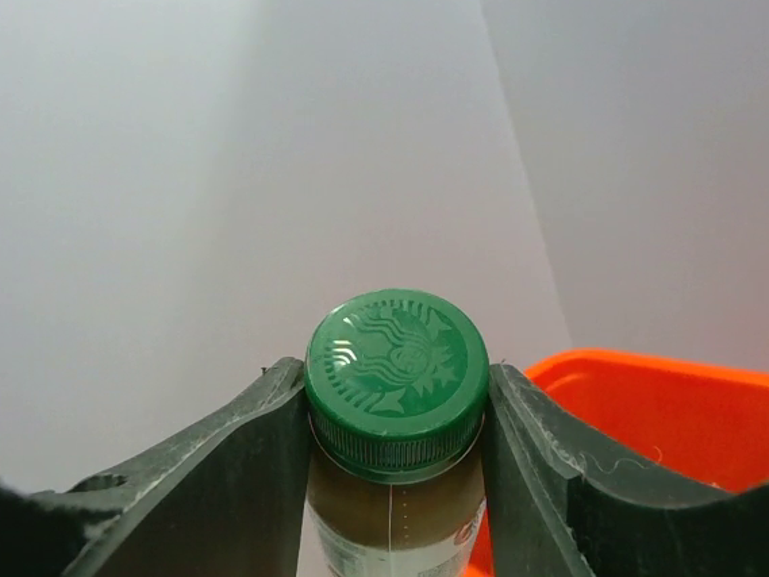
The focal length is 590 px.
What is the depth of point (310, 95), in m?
0.685
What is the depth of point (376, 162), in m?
0.728
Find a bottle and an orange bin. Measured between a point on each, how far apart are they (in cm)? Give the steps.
Bottle: at (398, 354), depth ≈ 12.5 cm
Orange bin: at (704, 418), depth ≈ 49.6 cm
Gap in the image plane ≈ 26.9 cm
Depth gap = 49.6 − 12.5 = 37.1 cm
Total distance = √(gap in the image plane² + depth gap²) = √(26.9² + 37.1²) = 45.8 cm
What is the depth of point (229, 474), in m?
0.083
